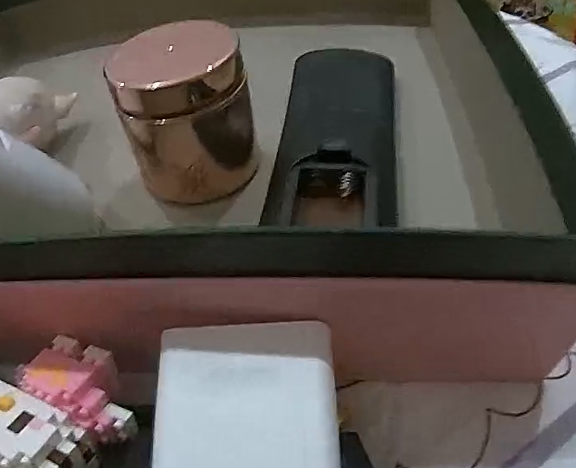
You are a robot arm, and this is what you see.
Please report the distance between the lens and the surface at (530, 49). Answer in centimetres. roughly 23.7 centimetres
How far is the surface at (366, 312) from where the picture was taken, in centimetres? roughly 10.2 centimetres
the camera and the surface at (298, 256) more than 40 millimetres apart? yes
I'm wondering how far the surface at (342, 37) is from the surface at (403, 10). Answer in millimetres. roughly 43 millimetres
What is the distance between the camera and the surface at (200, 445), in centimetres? roughly 8.9 centimetres
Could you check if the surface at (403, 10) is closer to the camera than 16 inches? yes
